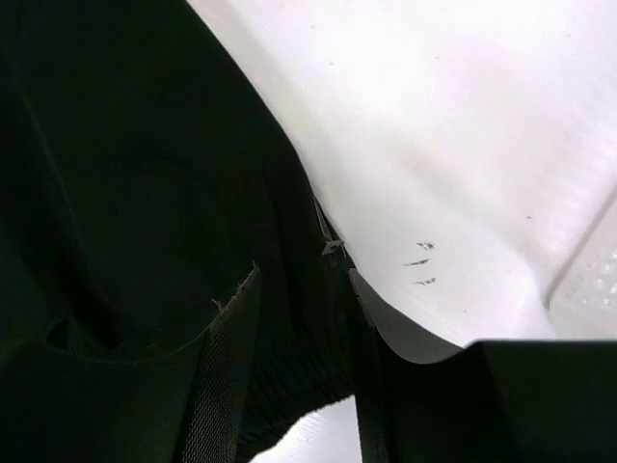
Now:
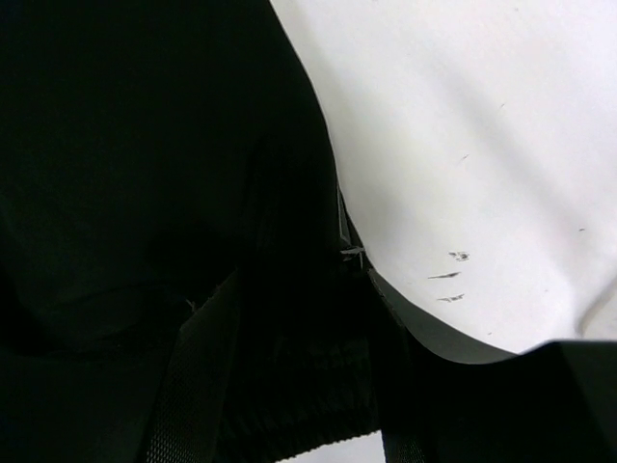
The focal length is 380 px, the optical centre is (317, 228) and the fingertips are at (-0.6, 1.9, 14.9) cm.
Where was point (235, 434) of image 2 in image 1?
[257, 403]
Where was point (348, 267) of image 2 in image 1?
[336, 261]
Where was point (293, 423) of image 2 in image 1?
[301, 390]
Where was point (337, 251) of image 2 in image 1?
[323, 247]
